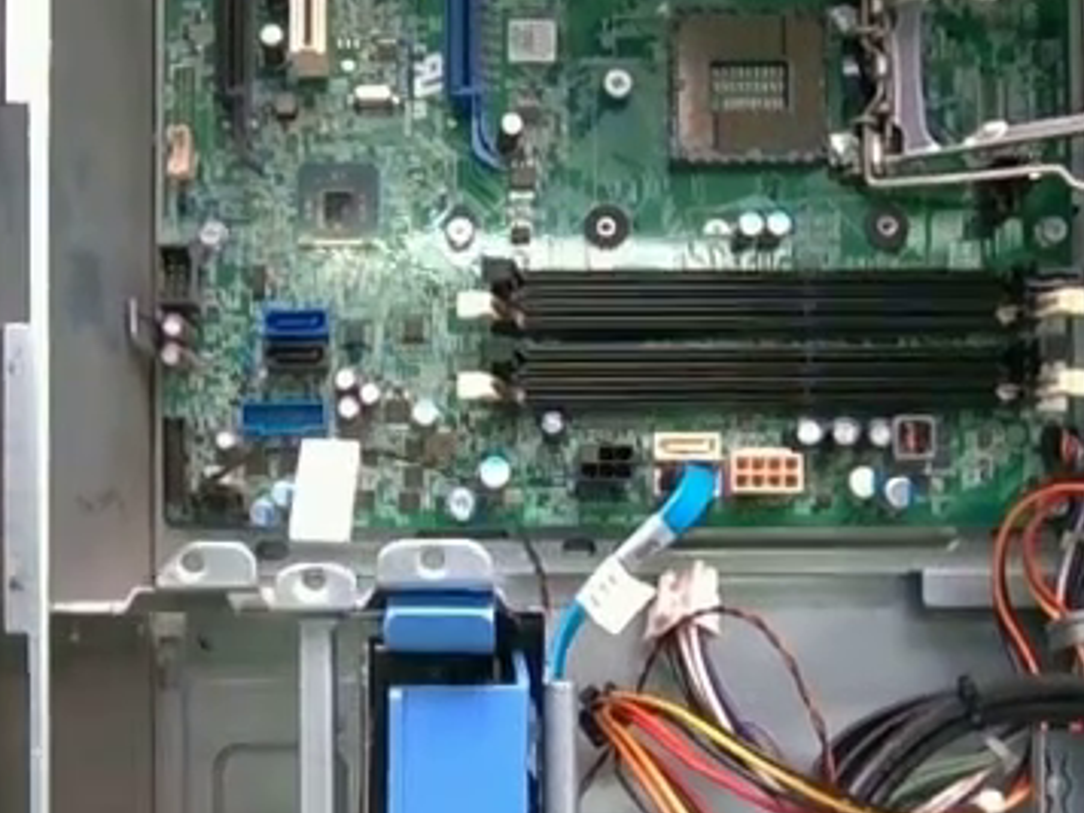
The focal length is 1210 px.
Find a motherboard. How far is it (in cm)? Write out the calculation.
Location: (528, 223)
Endpoints: (162, 188), (1070, 188)
Span in pixels = 1070 - 162 = 908 px
Physical span ~ 24.1 cm
Distance = focal length * physical span / span in pixels = 1210 * 24.1 / 908 = 32.1 cm
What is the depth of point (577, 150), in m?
0.321
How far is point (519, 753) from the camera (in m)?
0.181
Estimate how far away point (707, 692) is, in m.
0.303
